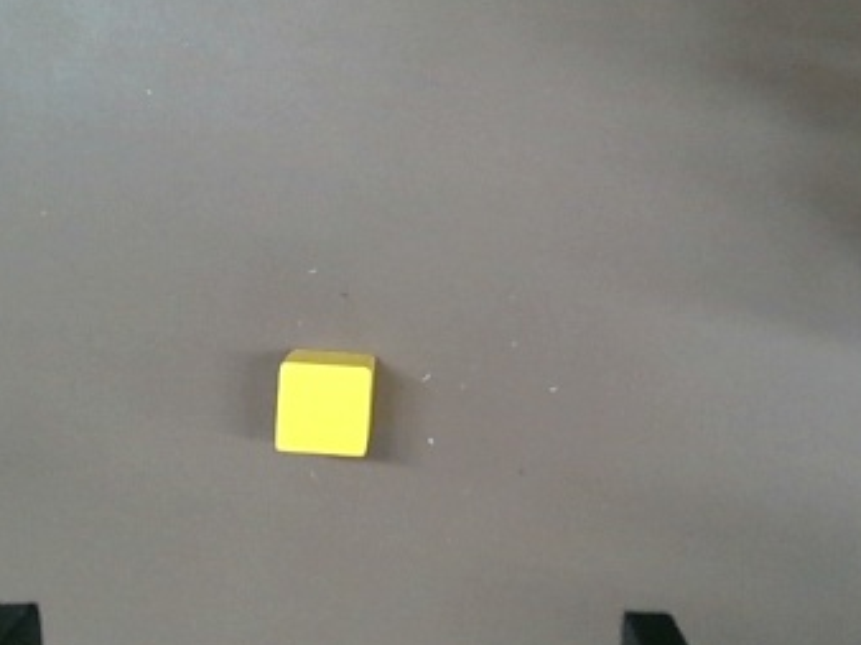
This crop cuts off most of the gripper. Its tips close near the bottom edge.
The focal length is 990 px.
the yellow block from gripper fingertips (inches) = 14.5
